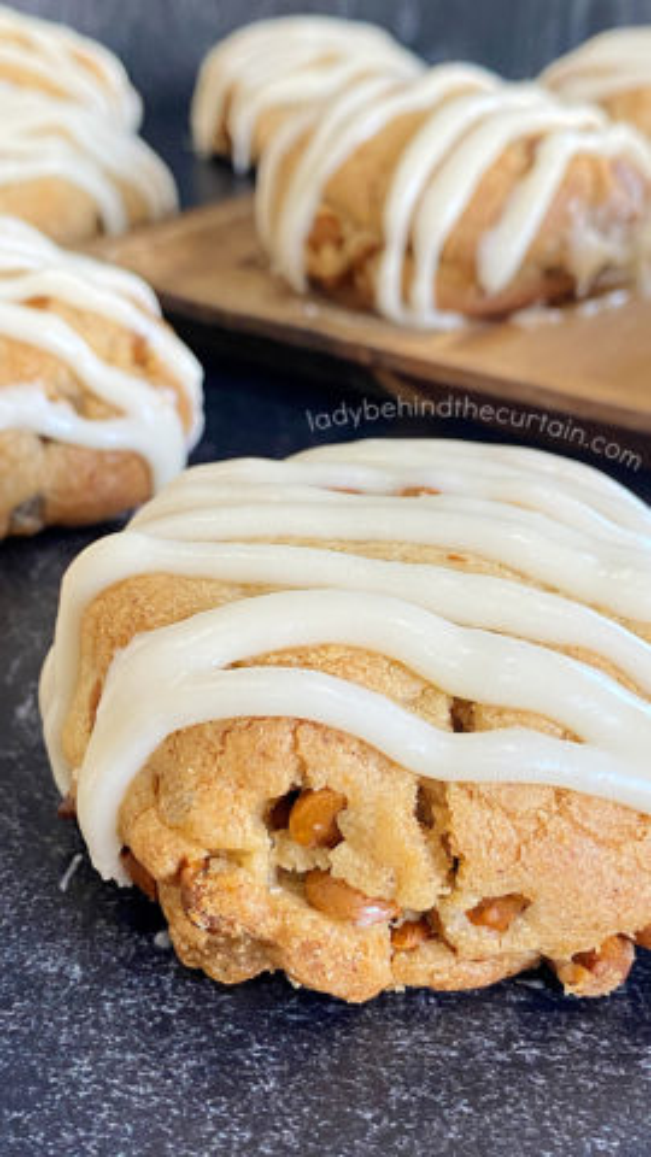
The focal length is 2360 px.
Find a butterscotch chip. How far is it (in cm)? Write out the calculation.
Pixel: (345, 900)
Edges: (307, 885), (391, 919)
Apparent size = √((391 − 307)² + (919 − 885)²) = 91 px
Physical size ≈ 1.1 cm
Distance from the camera = focal length × physical size ÷ apparent size = 2360 × 1.1 ÷ 91 = 28.5 cm
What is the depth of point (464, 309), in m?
0.43
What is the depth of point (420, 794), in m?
0.28
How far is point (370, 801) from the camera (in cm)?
28.2
